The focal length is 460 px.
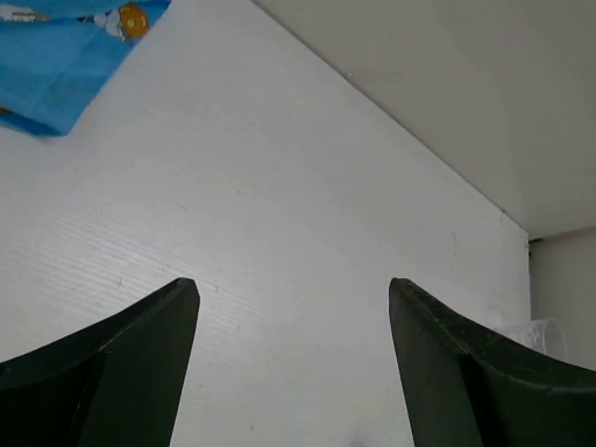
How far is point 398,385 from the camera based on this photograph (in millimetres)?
545

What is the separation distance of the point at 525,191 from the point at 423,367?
772 millimetres

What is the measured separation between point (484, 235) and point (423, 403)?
731mm

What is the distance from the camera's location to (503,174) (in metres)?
0.74

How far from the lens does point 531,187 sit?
30.17 inches

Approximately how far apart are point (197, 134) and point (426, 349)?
1.232 feet

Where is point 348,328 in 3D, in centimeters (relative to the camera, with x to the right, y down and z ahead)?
(5.7, 11.9, 51.1)

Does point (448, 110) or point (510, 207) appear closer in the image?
point (448, 110)

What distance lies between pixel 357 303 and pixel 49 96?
0.37 m

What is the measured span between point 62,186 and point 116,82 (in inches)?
4.24

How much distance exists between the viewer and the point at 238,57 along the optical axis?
1.615 ft

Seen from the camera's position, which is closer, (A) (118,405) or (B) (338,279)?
(A) (118,405)

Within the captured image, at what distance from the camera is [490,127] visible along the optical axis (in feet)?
2.13

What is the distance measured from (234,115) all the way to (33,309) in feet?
0.85

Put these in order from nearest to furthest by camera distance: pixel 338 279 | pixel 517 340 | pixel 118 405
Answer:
1. pixel 118 405
2. pixel 338 279
3. pixel 517 340

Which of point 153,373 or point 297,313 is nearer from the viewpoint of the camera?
point 153,373

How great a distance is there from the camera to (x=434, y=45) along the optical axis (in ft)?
1.77

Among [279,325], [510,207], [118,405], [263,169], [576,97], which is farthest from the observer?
[510,207]

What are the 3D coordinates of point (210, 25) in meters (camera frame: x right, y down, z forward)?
(-0.091, -0.205, 0.478)

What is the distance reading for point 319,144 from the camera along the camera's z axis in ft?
1.80

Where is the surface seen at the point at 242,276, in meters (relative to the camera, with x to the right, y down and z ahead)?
(-0.053, 0.051, 0.435)

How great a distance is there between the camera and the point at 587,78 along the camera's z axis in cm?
54.2

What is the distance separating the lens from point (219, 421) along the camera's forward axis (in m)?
0.39
